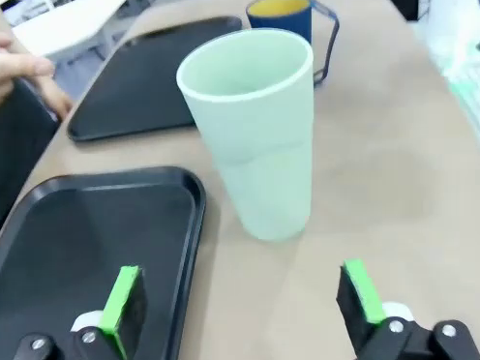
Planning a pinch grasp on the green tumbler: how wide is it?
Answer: Approximately 7 centimeters.
